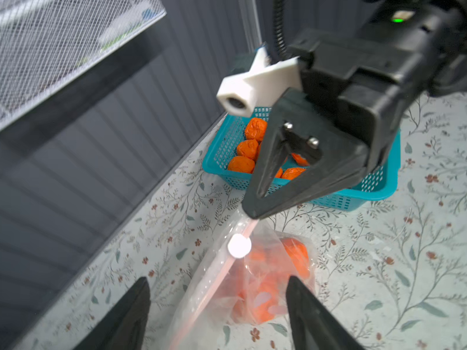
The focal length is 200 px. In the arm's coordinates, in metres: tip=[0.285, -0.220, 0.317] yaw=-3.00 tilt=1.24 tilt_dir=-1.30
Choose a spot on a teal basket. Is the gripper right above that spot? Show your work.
Teal basket: at (384, 176)
Where the gripper would land: (286, 344)
Gap right in the picture ≈ 0.203 m
Gap up in the picture ≈ 0.177 m
Picture right, in the arm's axes = (cos(yaw), sin(yaw)) = (cos(-3.00), sin(-3.00)) = (-0.990, -0.141)
Picture up, in the arm's axes = (-sin(yaw), cos(yaw)) = (0.141, -0.990)
Move = gap right × picture right + gap up × picture up = 0.203 × (-0.990, -0.141) + 0.177 × (0.141, -0.990) = (-0.176, -0.204) m
Goal = tip + move = (0.285, -0.220) + (-0.176, -0.204) = (0.109, -0.424) m
Distance to move = √((-0.176)² + (-0.204)²) = 0.269 m
Lined up (within 0.02 m)? 0.269 ≥ 0.02, so no
